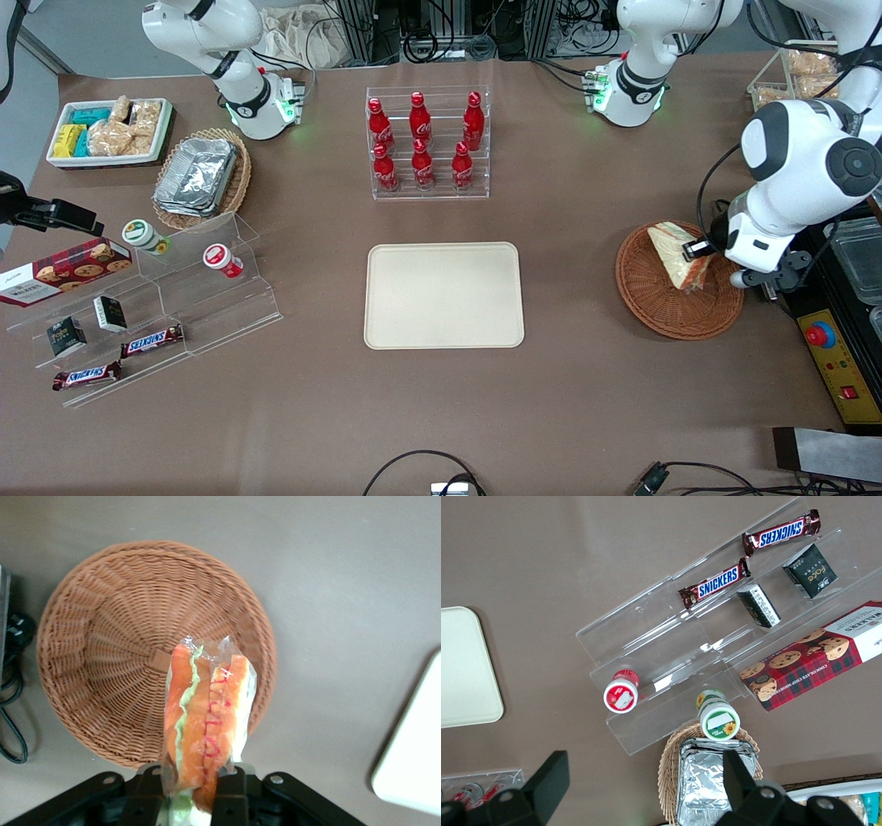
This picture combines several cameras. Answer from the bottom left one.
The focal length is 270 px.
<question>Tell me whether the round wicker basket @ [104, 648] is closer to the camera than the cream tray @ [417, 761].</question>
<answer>yes</answer>
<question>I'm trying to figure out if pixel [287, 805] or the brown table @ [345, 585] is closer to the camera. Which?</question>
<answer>pixel [287, 805]</answer>
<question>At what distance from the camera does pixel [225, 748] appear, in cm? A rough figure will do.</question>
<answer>12 centimetres</answer>
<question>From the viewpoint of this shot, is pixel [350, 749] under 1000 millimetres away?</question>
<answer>yes</answer>
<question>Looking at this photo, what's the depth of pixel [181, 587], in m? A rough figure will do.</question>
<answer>0.35 metres</answer>
